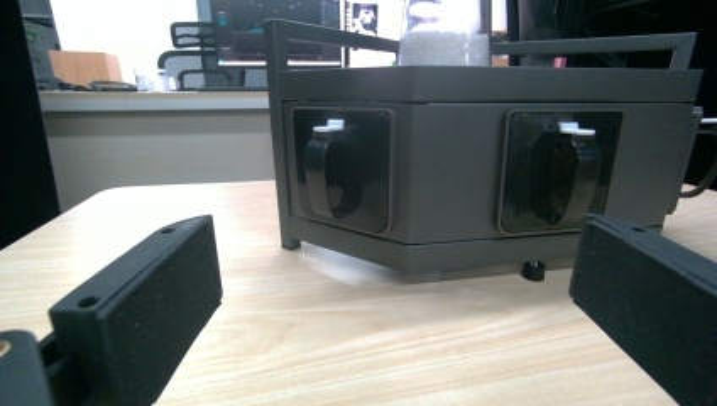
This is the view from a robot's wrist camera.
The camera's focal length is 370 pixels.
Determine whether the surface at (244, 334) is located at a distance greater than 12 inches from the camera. Nope.
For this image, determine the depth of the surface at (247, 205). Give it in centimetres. 29.5 centimetres.
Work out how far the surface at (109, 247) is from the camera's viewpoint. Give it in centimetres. 20.7 centimetres.
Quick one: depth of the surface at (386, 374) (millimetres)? 109 millimetres.
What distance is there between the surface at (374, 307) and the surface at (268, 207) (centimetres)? 17.1 centimetres.
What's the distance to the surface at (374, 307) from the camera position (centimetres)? 14.6 centimetres.
